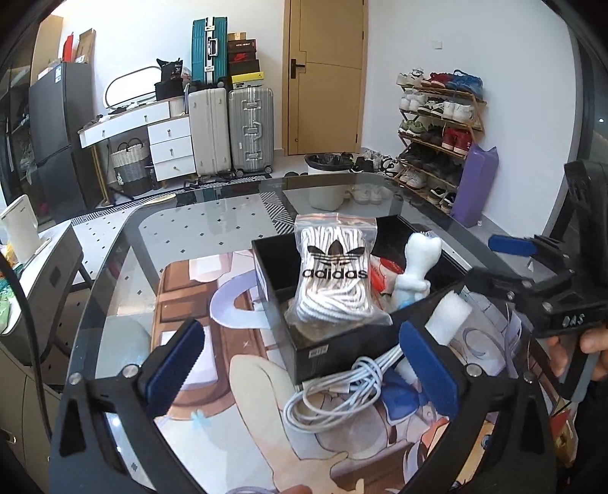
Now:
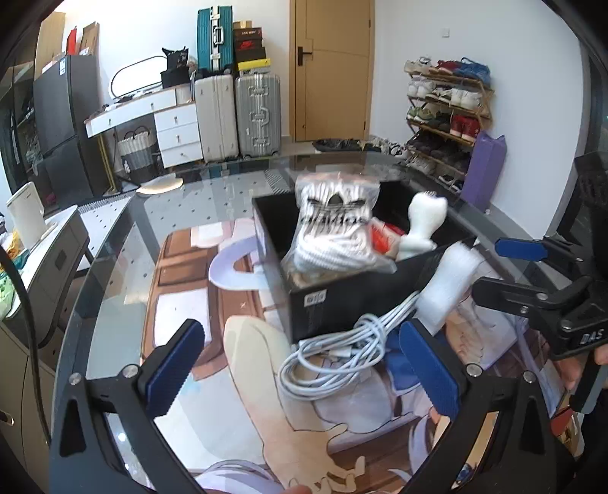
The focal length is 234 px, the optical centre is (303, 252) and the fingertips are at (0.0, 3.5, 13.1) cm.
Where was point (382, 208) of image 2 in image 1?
[379, 242]
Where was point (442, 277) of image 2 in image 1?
[435, 324]
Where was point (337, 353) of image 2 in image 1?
[336, 390]
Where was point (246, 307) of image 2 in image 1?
[249, 346]
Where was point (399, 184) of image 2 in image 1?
[395, 219]
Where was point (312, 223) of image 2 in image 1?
[313, 277]
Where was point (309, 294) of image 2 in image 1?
[313, 349]
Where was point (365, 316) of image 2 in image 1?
[362, 358]
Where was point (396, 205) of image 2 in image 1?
[392, 238]
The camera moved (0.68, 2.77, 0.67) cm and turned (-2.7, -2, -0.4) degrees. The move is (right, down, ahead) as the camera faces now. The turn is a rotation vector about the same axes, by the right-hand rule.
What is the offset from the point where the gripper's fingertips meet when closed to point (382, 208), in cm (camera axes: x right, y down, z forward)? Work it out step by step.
In image 1: (379, 242)
Lens distortion: too large to triangulate
Estimated depth ~ 25.0 cm
Right of the camera ~ 9.0 cm
Down from the camera ~ -5.0 cm
Offset = (right, down, depth) - fingertips = (9.0, -5.0, 25.0) - (0.0, 3.5, 13.1) = (9.0, -8.5, 11.9) cm
Would the fingertips close on that exact spot? no
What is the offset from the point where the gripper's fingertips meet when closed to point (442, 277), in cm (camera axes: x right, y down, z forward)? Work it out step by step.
In image 1: (435, 324)
Lens distortion: too large to triangulate
Estimated depth ~ 13.1 cm
Right of the camera ~ 8.9 cm
Down from the camera ~ 1.6 cm
Offset = (right, down, depth) - fingertips = (8.9, 1.6, 13.1) - (0.0, 3.5, 13.1) = (8.9, -1.9, 0.0) cm
Would the fingertips close on that exact spot? no
